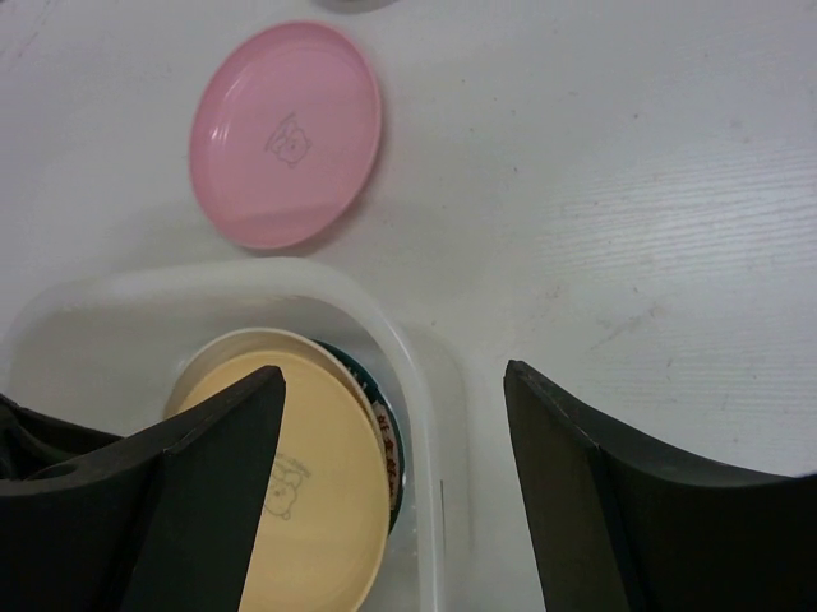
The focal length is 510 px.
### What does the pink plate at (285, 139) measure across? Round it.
About 19cm.

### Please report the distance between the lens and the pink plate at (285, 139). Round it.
About 45cm.

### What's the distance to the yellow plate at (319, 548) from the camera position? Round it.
About 36cm.

